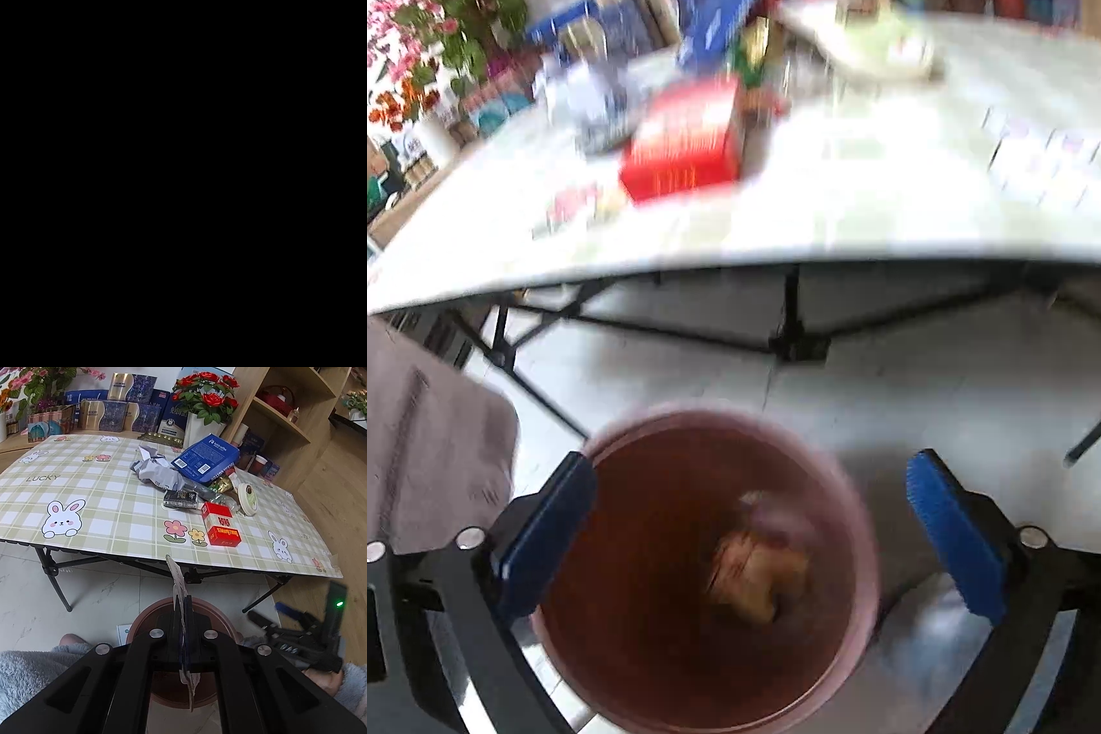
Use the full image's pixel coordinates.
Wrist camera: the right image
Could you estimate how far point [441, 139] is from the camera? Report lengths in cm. 86.2
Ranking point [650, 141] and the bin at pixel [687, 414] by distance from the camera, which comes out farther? bin at pixel [687, 414]
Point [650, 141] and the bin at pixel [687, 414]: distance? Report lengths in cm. 19.9
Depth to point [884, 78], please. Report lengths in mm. 197
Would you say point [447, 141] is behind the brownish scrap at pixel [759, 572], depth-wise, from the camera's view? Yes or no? Yes.
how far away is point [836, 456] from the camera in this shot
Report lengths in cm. 59.2
